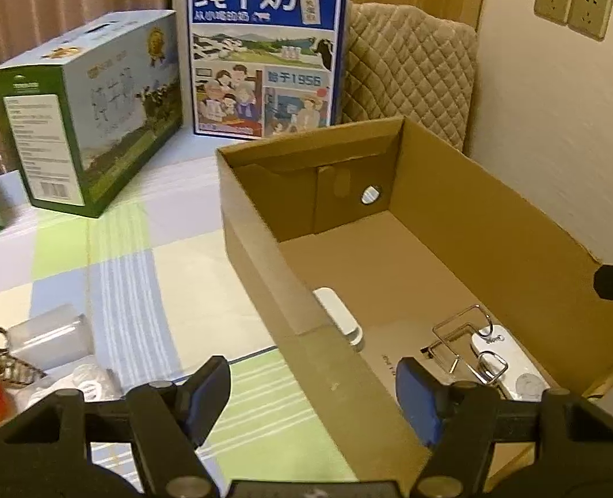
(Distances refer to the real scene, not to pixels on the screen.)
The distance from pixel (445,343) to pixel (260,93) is 16.6 inches.
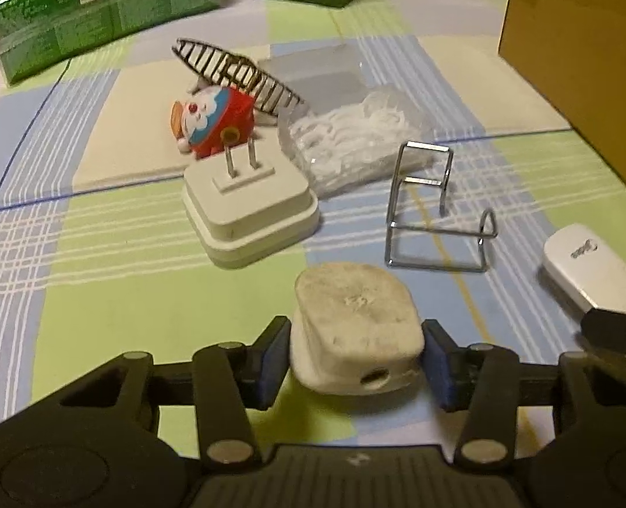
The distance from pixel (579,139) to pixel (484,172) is 4.1 inches.
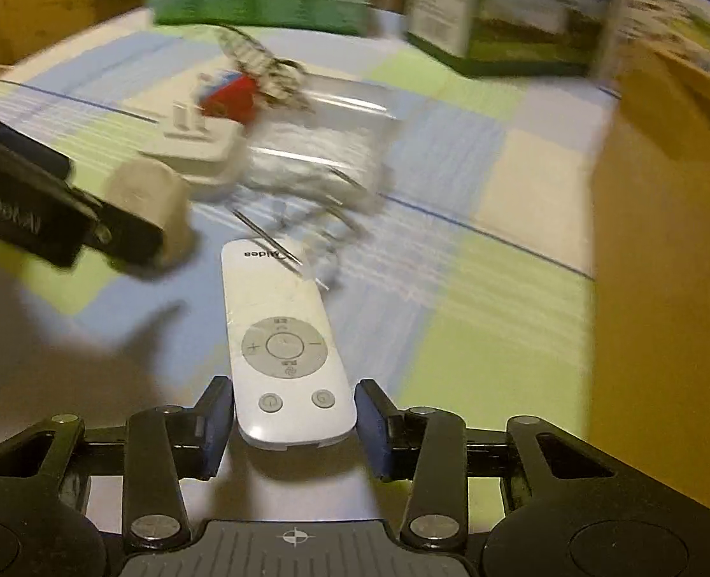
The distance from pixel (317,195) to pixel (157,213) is 3.9 inches.
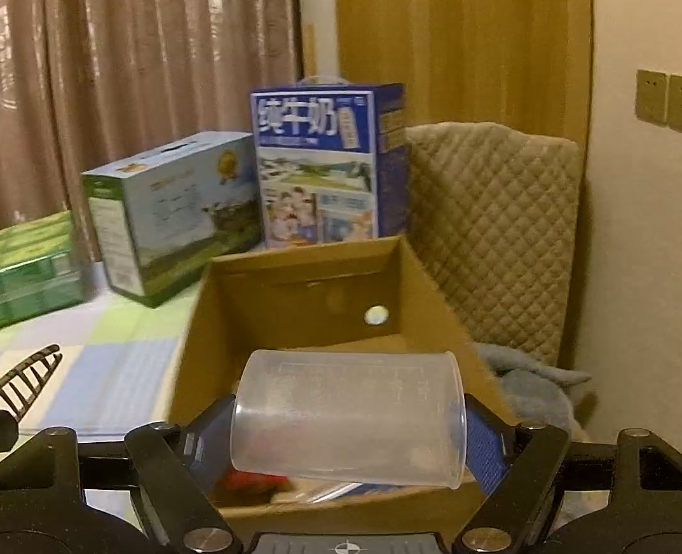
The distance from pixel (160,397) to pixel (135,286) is 9.1 inches.
